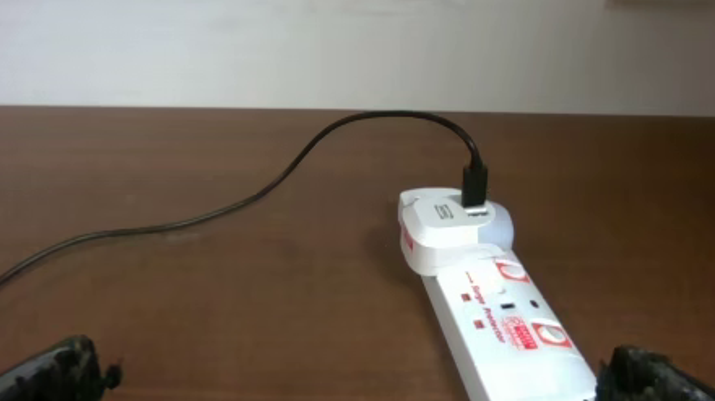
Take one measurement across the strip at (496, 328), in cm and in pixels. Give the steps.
Real size ≈ 6.8 cm
Edge pixels: (449, 350), (548, 305)
Size in the image = √((548 − 449)² + (350 − 305)²) = 109 px
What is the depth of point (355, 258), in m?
0.388
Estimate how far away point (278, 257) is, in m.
0.386
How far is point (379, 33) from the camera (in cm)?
58.5
